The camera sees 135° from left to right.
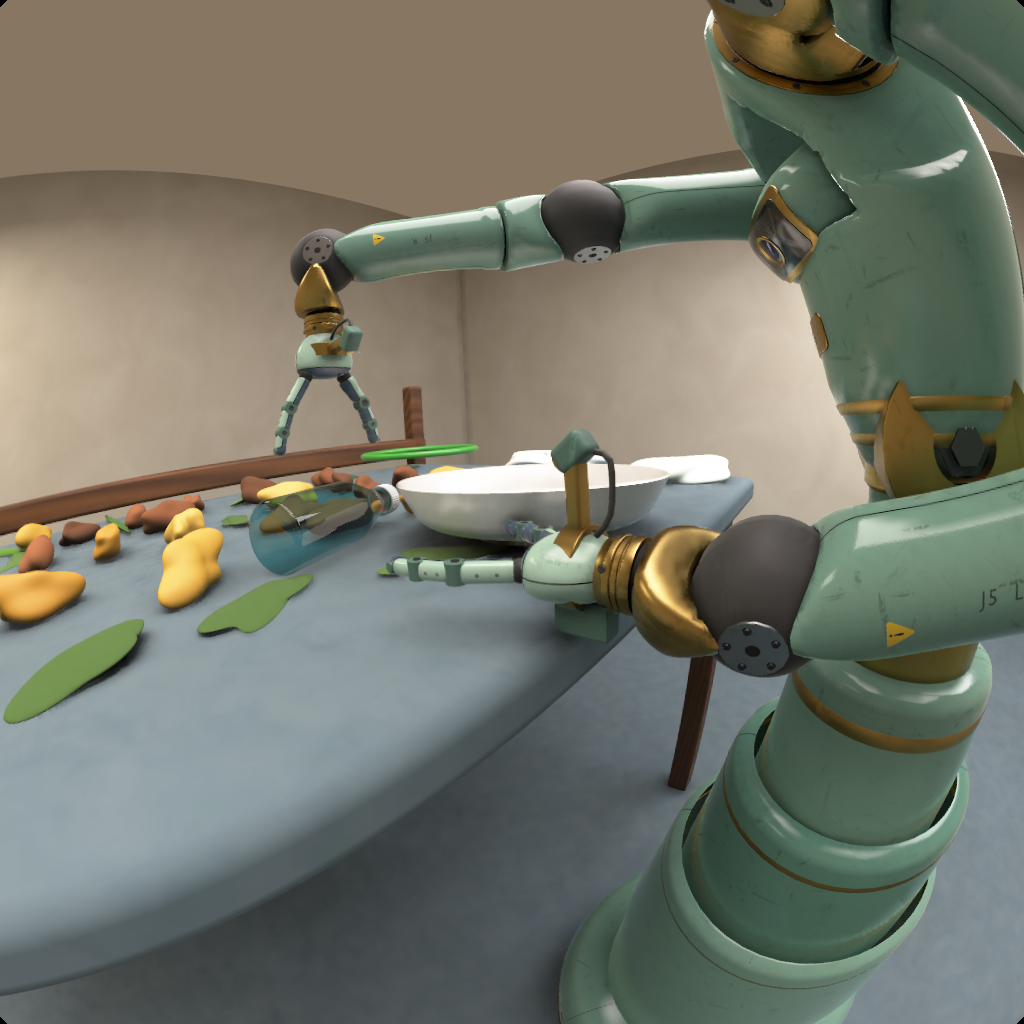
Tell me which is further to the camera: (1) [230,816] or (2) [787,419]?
(2) [787,419]

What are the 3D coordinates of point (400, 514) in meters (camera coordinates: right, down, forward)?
(-0.144, 0.003, 0.548)

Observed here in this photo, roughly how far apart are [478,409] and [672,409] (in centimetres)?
158.8

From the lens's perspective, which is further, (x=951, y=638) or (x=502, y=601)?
(x=502, y=601)

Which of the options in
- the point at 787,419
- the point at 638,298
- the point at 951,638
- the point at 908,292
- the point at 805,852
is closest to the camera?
the point at 951,638

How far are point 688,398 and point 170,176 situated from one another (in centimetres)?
339.8

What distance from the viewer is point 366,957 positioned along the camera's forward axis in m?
0.452

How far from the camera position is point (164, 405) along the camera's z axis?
5.673ft

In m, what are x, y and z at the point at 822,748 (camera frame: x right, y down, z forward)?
(0.197, 0.150, 0.197)

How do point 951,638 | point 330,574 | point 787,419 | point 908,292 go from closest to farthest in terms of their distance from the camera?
1. point 951,638
2. point 908,292
3. point 330,574
4. point 787,419

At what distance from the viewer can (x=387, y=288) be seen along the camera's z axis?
275.2cm

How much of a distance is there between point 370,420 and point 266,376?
2326 mm

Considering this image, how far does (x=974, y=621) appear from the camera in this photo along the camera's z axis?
0.251 ft

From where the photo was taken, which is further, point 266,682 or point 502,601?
point 502,601

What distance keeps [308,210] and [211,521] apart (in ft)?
8.817

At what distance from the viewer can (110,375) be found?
1454 mm

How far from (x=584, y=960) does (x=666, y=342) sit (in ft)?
8.937

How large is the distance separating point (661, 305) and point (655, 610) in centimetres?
266.9

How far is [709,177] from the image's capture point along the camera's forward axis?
29.3cm

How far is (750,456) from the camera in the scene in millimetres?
2193

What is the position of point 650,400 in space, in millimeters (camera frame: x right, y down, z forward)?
(852, -686, 2517)

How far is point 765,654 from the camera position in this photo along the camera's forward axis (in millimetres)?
132

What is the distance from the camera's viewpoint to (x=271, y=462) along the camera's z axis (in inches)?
38.74
